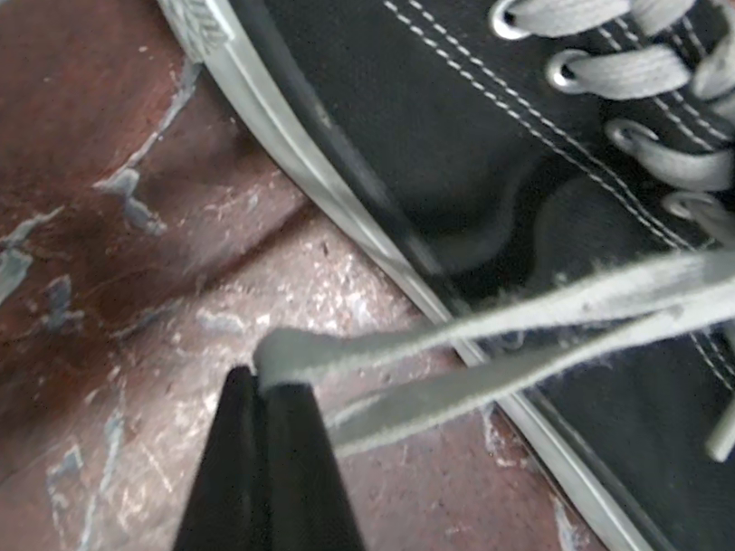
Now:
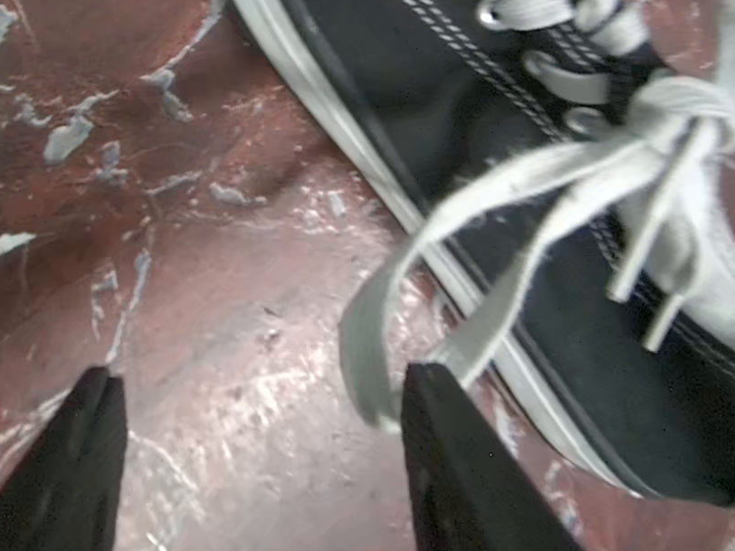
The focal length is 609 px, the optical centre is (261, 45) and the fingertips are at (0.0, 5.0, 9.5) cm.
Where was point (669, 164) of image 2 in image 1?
out of view
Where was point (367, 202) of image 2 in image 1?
[397, 301]
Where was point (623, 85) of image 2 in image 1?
out of view
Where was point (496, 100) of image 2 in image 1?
[573, 183]
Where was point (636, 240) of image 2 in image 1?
out of view
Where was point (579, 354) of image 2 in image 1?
[679, 495]
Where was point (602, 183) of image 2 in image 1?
[727, 310]
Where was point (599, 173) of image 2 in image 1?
[723, 297]
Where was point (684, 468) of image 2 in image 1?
out of view
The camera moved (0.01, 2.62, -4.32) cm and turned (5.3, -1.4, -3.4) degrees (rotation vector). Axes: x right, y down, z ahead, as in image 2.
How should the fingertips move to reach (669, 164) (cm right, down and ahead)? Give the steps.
In image 1: out of view, so can't triangulate
Estimated depth ≈ 13.4 cm
Right of the camera = (x - centre x) · depth / focal length = (669 - 261) · 13.4 / 609 = 9.0 cm
Down from the camera = (y - centre y) · depth / focal length = (164 - 45) · 13.4 / 609 = 2.6 cm
From the fingertips = (right, down, depth) - fingertips = (9.0, 2.6, 13.4) - (0.0, 5.0, 9.5) = (9.0, -2.4, 3.9) cm
Between the fingers? no
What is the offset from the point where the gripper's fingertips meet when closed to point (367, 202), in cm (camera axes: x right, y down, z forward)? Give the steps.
In image 1: (397, 301)
Lens distortion: small
With the camera's turn undone = (397, 301) rotated by (-5.3, 1.4, 3.4) degrees = (401, 380)
Parallax in y = 380 - 202 = 178 px
Pixels from centre = 380 - 45 = 335 px
Depth = (focal length · move down - pixels from centre · move ahead) / parallax = (609 · 2.62 - 335 · (-4.32)) / 178 = (1595.58 - (-1447.2)) / 178 = 3042.78 / 178 = 17.1 cm
Right of the camera ≈ 3.0 cm
Down from the camera ≈ 4.1 cm
From the fingertips = (right, down, depth) - fingertips = (3.0, 4.1, 17.1) - (0.0, 5.0, 9.5) = (3.0, -0.9, 7.6) cm
Between the fingers? no
